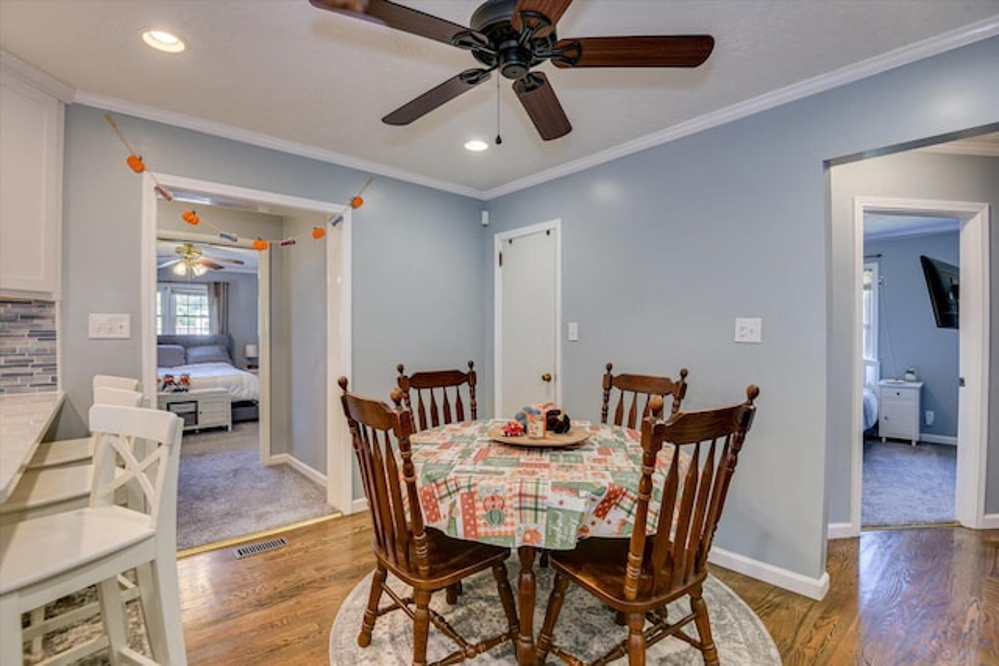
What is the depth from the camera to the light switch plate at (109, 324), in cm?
238.7
